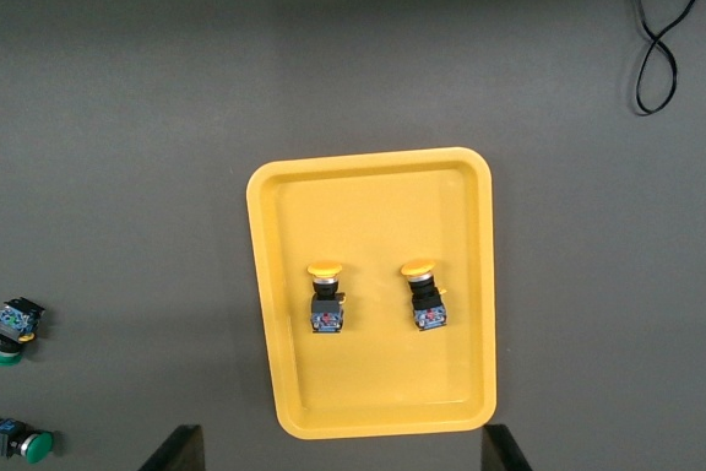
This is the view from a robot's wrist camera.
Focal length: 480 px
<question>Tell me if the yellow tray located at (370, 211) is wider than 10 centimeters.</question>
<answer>yes</answer>
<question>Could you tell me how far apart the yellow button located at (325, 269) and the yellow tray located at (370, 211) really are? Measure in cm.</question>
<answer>approximately 8.4 centimeters</answer>
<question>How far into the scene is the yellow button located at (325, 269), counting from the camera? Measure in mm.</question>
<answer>approximately 536 millimeters</answer>
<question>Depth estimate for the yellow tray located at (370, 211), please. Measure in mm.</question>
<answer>approximately 545 millimeters</answer>
